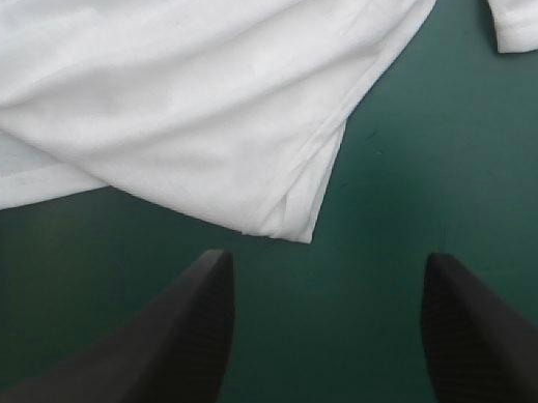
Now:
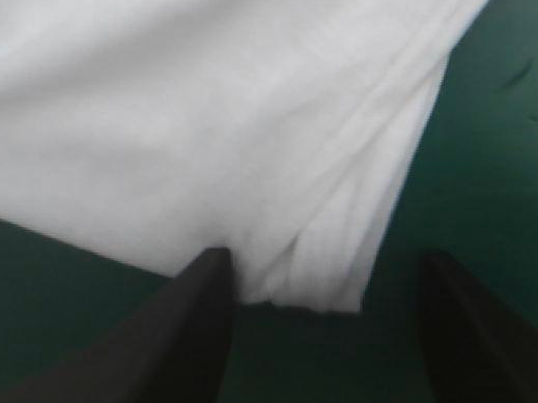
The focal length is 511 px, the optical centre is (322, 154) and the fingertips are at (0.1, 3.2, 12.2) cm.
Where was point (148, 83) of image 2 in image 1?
[223, 130]
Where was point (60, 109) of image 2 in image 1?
[184, 141]
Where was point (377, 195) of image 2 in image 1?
[319, 179]
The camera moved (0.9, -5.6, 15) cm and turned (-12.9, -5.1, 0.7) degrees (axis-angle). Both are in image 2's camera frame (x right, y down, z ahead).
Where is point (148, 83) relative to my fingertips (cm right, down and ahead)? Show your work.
Same point in image 1: (223, 130)
Lens distortion: small
Without the rotation = (223, 130) rotated by (12.9, 5.1, -0.7) degrees = (266, 13)
Shift in x = 266 - 148 = 118 px
Pixels from centre = 266 - 322 = -56 px
Depth = (focal length * move right - pixels from centre * move ahead) / shift = (511 * 0.9 - (-56) * 15) / 118 = (459.9 - (-840)) / 118 = 1299.9 / 118 = 11.0 cm
Right of the camera = (x - centre x) * depth / focal length = (148 - 322) * 11.0 / 511 = -3.7 cm
Down from the camera = (y - centre y) * depth / focal length = (83 - 154) * 11.0 / 511 = -1.5 cm
From the fingertips = (right, down, depth) - fingertips = (-3.7, -1.5, 11.0) - (0.1, 3.2, 12.2) = (-3.8, -4.7, -1.2) cm
Between the fingers? no
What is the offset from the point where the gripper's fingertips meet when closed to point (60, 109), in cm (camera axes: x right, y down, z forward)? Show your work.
Same point in image 1: (184, 141)
Lens distortion: small
Without the rotation = (184, 141) rotated by (12.9, 5.1, -0.7) degrees = (228, 26)
Shift in x = 228 - 60 = 168 px
Pixels from centre = 228 - 322 = -94 px
Depth = (focal length * move right - pixels from centre * move ahead) / shift = (511 * 0.9 - (-94) * 15) / 168 = (459.9 - (-1410)) / 168 = 1869.9 / 168 = 11.1 cm
Right of the camera = (x - centre x) * depth / focal length = (60 - 322) * 11.1 / 511 = -5.7 cm
Down from the camera = (y - centre y) * depth / focal length = (109 - 154) * 11.1 / 511 = -1.0 cm
From the fingertips = (right, down, depth) - fingertips = (-5.7, -1.0, 11.1) - (0.1, 3.2, 12.2) = (-5.8, -4.2, -1.1) cm
Between the fingers? no
